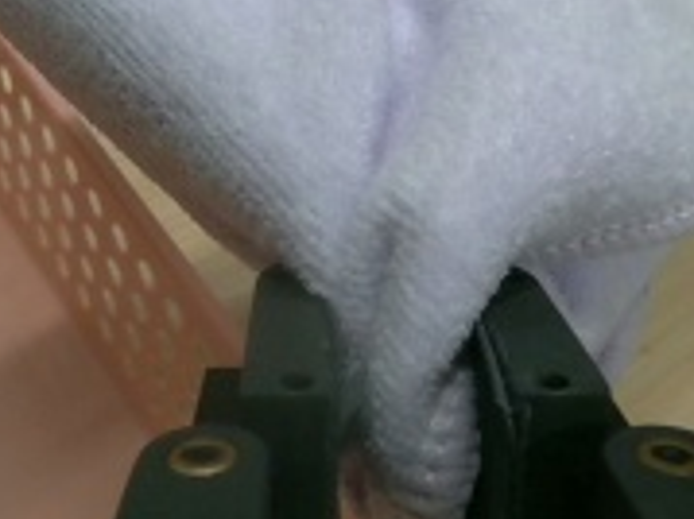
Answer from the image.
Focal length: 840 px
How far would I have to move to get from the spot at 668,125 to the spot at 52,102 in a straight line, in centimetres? 20.8
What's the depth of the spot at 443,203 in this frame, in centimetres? 9.2
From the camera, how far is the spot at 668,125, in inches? 3.9
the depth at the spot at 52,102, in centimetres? 26.0
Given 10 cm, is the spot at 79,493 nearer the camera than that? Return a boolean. false
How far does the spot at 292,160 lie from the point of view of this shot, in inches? 3.8
